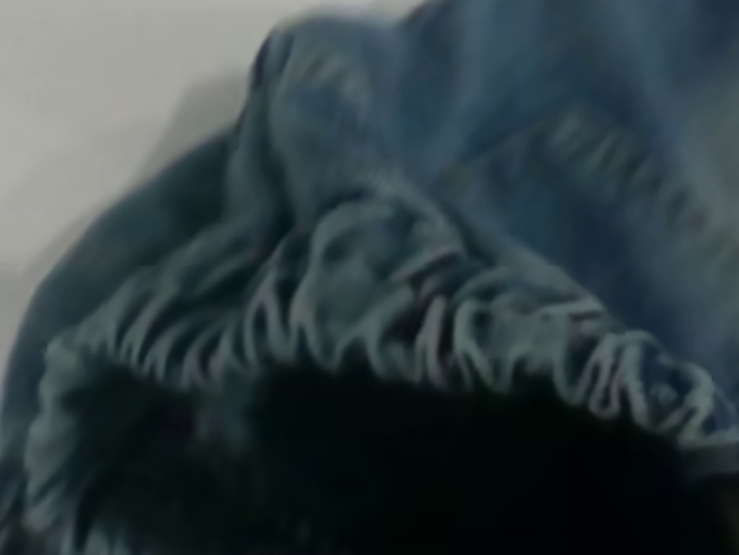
Operator: is the camera less than 20 cm away from the point at x=8, y=94
Robot: no
Operator: Tell me the distance from the camera to the point at x=105, y=51. Report lengths in cm. Reply in plain English.
Robot: Roughly 29.3 cm from the viewpoint.
Operator: Find the depth of the point at x=53, y=152. Report lengths in cm. Reply in plain English.
Robot: 28.3 cm, roughly.
Operator: Report the depth value at the point at x=223, y=9. Report lengths in cm. Reply in plain English.
Robot: 30.4 cm.
Operator: How much distance lies between the point at x=105, y=51 and the point at x=80, y=214, point to point in cm? Reply in plain English.
Robot: It comes to 4.5 cm.
Operator: how far the point at x=156, y=11 from the point at x=223, y=9
Report lengths in cm. Reply in plain English.
Robot: Roughly 1.8 cm.
Operator: what is distance of the point at x=156, y=11 to the camera
Report lengths in cm. Reply in plain English.
Robot: Looks like 29.9 cm.
